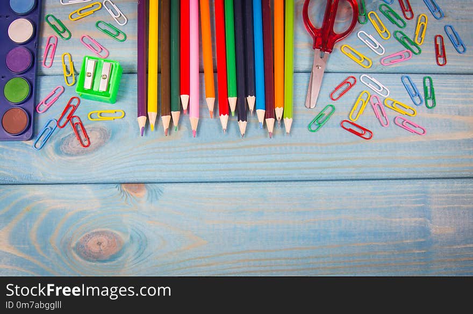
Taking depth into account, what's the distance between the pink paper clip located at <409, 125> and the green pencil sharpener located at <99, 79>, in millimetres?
244 millimetres
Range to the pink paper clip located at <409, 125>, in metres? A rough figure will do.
0.49 metres
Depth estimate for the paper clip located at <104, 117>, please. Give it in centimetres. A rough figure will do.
49 centimetres
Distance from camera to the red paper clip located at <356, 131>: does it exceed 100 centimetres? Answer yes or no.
no
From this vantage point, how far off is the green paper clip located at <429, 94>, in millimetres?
499 millimetres
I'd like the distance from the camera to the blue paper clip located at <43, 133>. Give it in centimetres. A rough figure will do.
49 centimetres
